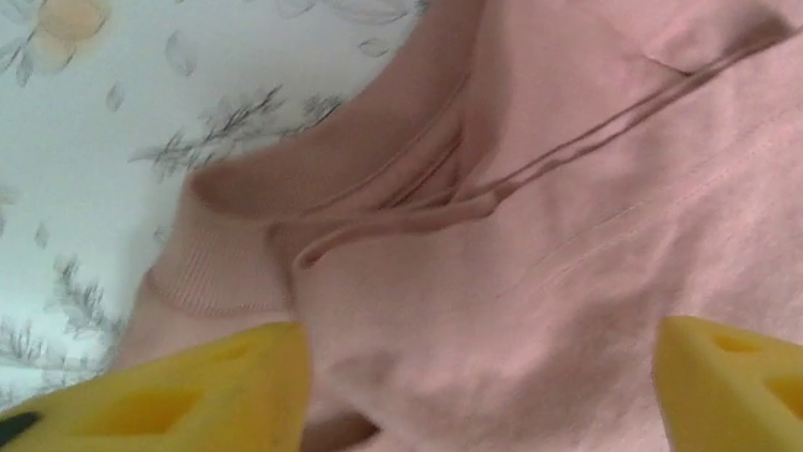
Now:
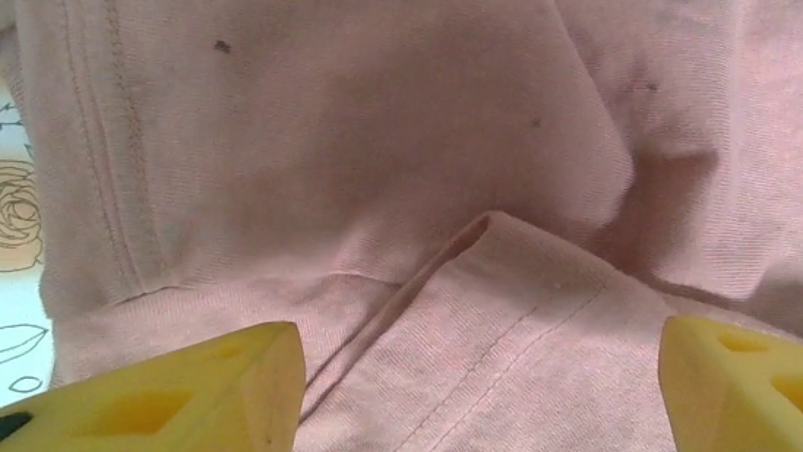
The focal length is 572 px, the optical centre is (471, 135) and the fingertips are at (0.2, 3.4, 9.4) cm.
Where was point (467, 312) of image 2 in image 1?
[745, 99]
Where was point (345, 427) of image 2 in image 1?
[623, 166]
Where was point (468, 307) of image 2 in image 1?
[746, 96]
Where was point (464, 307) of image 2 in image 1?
[743, 95]
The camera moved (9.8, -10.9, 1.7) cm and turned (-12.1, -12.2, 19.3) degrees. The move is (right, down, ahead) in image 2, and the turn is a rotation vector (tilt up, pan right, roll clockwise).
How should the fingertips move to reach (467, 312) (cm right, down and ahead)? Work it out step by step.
Same point in image 1: (745, 99)
Lens distortion: small
Corrected for the turn = (745, 99) rotated by (12.1, 12.2, -19.3) degrees = (878, -170)
Shift in y = -170 − 312 = -482 px
Pixels from centre = -170 − 135 = -305 px
Depth = (focal length × move down − pixels from centre × move ahead) ÷ shift = (572 × (-10.9) − (-305) × 1.7) ÷ (-482) = (-6234.8 − (-518.5)) ÷ (-482) = -5716.3 ÷ (-482) = 11.9 cm
Right of the camera = (x − centre x) × depth ÷ focal length = (467 − 471) × 11.9 ÷ 572 = -0.1 cm
Down from the camera = (y − centre y) × depth ÷ focal length = (312 − 135) × 11.9 ÷ 572 = 3.7 cm
Offset = (right, down, depth) − fingertips = (-0.1, 3.7, 11.9) − (0.2, 3.4, 9.4) = (-0.3, 0.3, 2.5) cm
Between the fingers? no
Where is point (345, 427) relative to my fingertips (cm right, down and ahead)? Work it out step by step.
Same point in image 1: (623, 166)
Lens distortion: small
Corrected for the turn = (623, 166) rotated by (12.1, 12.2, -19.3) degrees = (747, -36)
Shift in y = -36 − 427 = -463 px
Pixels from centre = -36 − 135 = -171 px
Depth = (focal length × move down − pixels from centre × move ahead) ÷ shift = (572 × (-10.9) − (-171) × 1.7) ÷ (-463) = (-6234.8 − (-290.7)) ÷ (-463) = -5944.1 ÷ (-463) = 12.8 cm
Right of the camera = (x − centre x) × depth ÷ focal length = (345 − 471) × 12.8 ÷ 572 = -2.8 cm
Down from the camera = (y − centre y) × depth ÷ focal length = (427 − 135) × 12.8 ÷ 572 = 6.5 cm
Offset = (right, down, depth) − fingertips = (-2.8, 6.5, 12.8) − (0.2, 3.4, 9.4) = (-3.0, 3.1, 3.4) cm
Between the fingers? no
